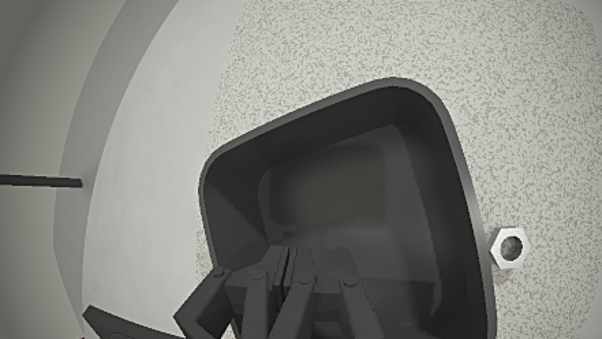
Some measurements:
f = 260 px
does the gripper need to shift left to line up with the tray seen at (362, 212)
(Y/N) N
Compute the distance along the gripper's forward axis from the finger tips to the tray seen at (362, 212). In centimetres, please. 3.1 centimetres
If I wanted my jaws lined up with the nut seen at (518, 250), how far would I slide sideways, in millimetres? 108 millimetres right
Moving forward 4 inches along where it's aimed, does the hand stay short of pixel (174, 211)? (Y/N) N
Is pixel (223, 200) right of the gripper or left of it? left
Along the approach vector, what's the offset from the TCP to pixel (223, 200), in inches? 0.9 inches
